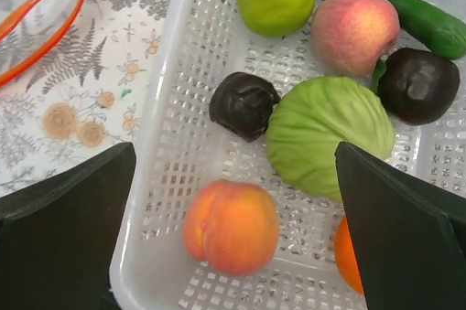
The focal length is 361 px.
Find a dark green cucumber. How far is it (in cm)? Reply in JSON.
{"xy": [429, 22], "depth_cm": 29.4}
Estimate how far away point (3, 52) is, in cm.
41.0
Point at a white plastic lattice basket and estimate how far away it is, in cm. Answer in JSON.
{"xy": [174, 64], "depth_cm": 27.7}
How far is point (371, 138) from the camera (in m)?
0.250
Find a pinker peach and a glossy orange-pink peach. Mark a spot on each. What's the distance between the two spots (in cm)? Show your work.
Pinker peach: pixel (355, 32), depth ≈ 28.0 cm
Glossy orange-pink peach: pixel (230, 227), depth ≈ 26.0 cm
Gap in the image plane ≈ 17.5 cm
Depth gap = 28.0 − 26.0 = 2.0 cm
Straight-line distance = √(gap in the image plane² + depth gap²) = √(17.5² + 2.0²) = 17.6 cm
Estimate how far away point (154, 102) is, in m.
0.265
